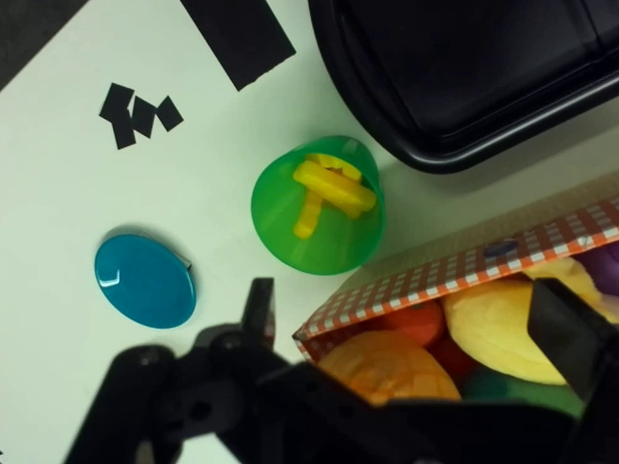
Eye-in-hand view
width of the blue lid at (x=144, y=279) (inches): 4
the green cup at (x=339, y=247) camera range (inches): 12
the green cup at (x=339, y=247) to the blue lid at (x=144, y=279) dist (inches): 8
